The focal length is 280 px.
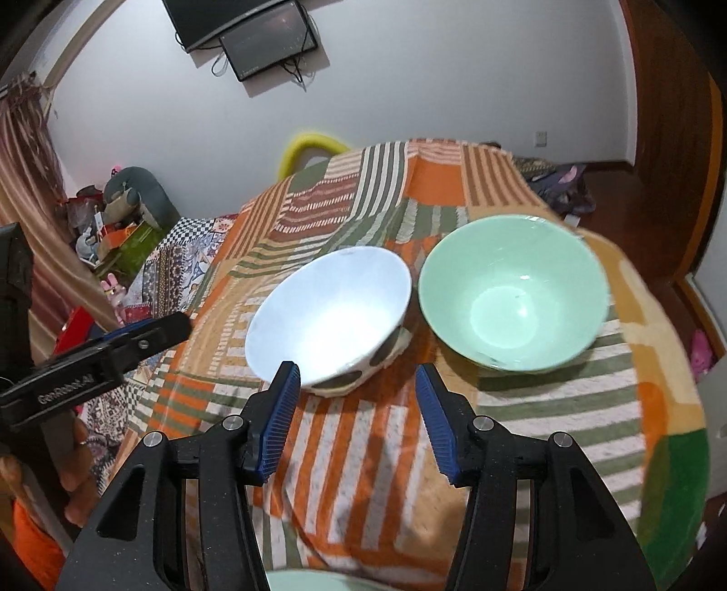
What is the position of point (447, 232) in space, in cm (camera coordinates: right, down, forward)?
(9.9, -7.5, 28.7)

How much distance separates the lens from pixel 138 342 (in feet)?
0.374

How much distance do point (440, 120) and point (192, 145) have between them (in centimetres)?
130.2

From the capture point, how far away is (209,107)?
102.4 centimetres

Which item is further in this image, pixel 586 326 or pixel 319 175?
pixel 319 175

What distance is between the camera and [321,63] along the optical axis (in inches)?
36.58

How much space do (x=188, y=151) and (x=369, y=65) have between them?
3.417 feet

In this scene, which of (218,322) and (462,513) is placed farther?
(218,322)

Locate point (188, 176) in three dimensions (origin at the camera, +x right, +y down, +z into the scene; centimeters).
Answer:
(-95.8, -72.1, 128.2)

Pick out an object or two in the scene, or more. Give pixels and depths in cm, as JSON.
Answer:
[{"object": "green bowl", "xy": [514, 293], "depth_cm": 21.8}, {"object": "white bowl", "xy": [330, 314], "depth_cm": 26.3}]

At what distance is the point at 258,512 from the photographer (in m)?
0.160

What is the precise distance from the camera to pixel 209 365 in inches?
12.42

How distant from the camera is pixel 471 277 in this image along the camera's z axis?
0.231 meters

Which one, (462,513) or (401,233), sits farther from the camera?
(401,233)

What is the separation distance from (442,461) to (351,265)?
0.672ft

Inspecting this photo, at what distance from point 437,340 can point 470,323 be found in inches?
1.26

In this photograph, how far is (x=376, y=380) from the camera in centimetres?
20.5

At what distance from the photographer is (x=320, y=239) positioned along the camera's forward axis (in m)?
0.458
